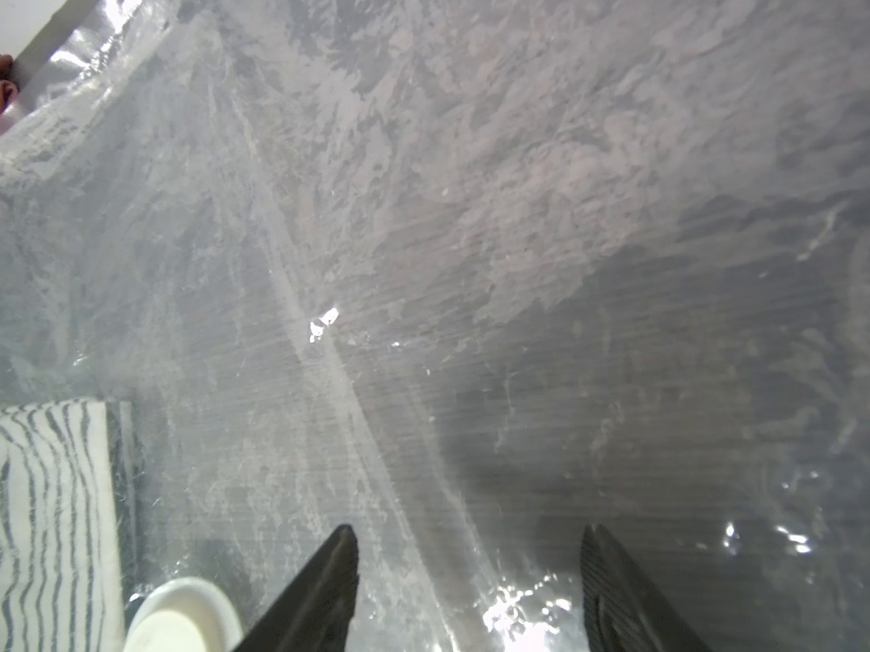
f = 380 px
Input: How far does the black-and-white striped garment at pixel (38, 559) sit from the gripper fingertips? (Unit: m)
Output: ~0.295 meters
